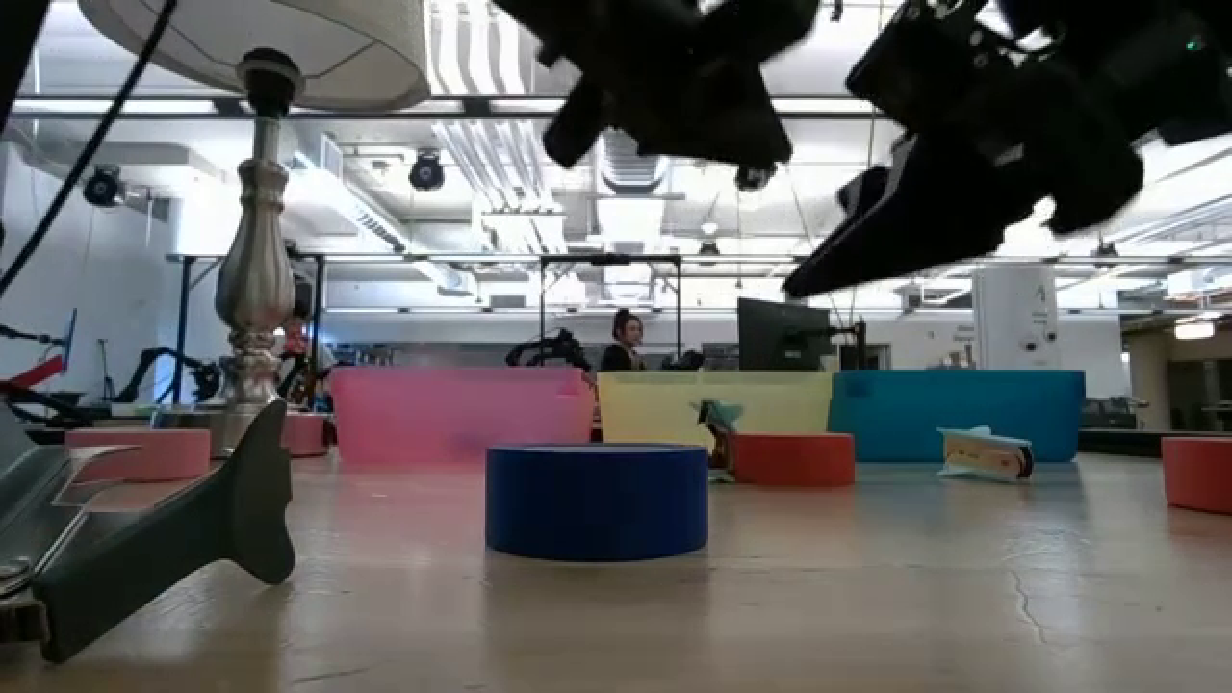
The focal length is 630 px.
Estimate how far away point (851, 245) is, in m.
0.28
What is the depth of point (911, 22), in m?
0.28
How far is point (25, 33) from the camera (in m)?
0.38
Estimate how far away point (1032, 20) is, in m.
0.30
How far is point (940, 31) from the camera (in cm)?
26.2
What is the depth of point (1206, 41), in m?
0.27
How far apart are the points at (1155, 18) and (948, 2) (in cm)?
10.0
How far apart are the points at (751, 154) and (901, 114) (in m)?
0.08
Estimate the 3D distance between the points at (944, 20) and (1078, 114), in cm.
7.9
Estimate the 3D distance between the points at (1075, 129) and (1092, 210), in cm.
2.8
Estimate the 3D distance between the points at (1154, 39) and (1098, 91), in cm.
3.3
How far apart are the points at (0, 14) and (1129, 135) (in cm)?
60.4
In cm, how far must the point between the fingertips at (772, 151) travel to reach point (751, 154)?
1.3
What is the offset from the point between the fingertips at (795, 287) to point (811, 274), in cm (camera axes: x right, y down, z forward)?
0.1, -0.4, -2.0
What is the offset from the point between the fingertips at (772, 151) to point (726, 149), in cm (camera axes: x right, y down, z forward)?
-2.9, 0.2, -0.9
